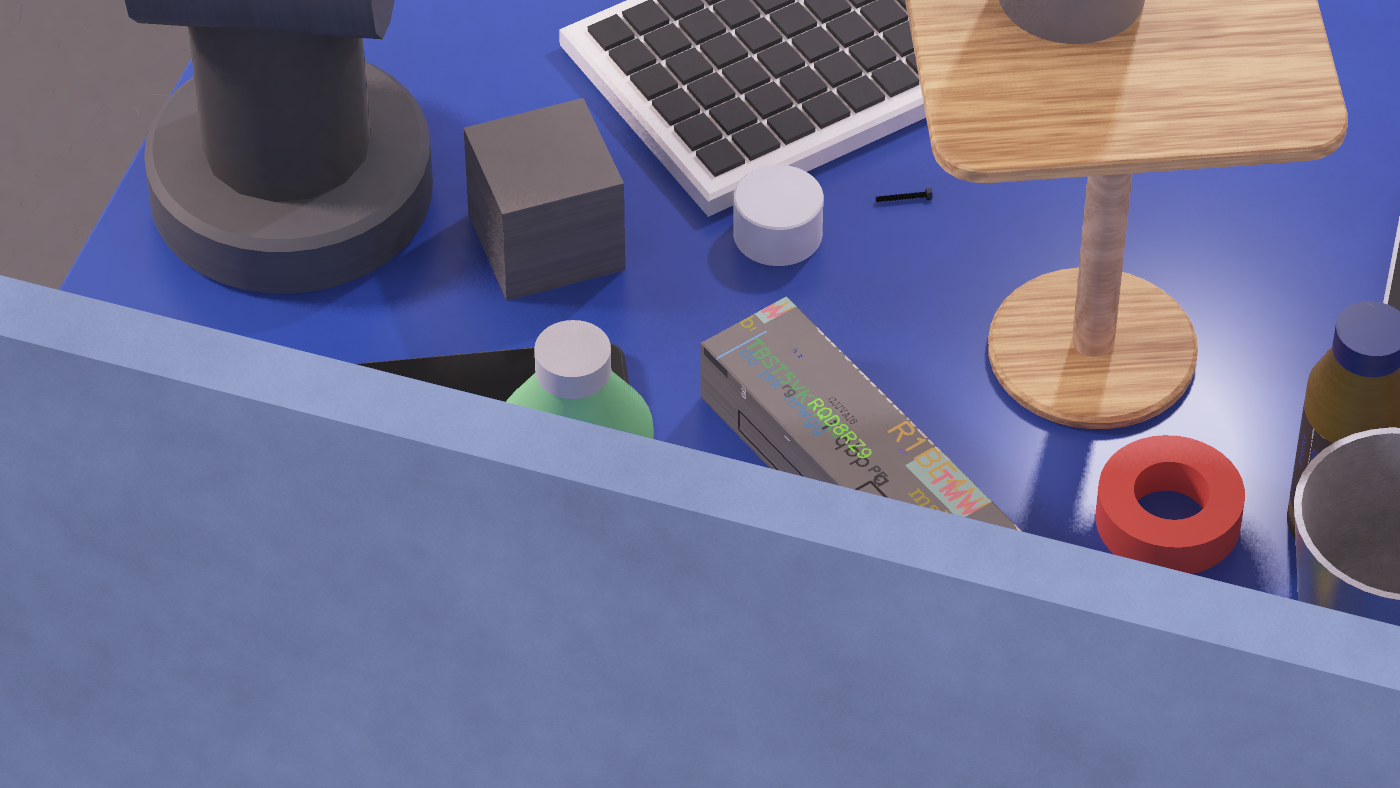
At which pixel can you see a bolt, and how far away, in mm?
(906, 196), 2031 mm

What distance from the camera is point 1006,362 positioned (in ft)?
6.43

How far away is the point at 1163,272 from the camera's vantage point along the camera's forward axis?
6.577 ft

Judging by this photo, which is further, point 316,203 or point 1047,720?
point 316,203

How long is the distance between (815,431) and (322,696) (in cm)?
64.2

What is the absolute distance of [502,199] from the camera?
1.96m

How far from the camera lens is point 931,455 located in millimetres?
1886

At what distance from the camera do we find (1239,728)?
1154mm

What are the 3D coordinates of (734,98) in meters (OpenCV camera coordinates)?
(0.016, -0.135, 2.057)

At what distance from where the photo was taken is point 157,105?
3375 mm

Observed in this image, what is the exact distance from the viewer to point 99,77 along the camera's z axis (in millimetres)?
3394

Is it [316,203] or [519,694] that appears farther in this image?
[316,203]

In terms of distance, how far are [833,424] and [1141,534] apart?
13.7 cm

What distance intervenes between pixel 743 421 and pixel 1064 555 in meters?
0.78

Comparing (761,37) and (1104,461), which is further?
(761,37)

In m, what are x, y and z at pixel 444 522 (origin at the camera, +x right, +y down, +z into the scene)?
(-0.068, 0.034, 1.198)

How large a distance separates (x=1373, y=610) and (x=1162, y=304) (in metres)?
0.26

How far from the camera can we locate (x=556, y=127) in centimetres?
198.6
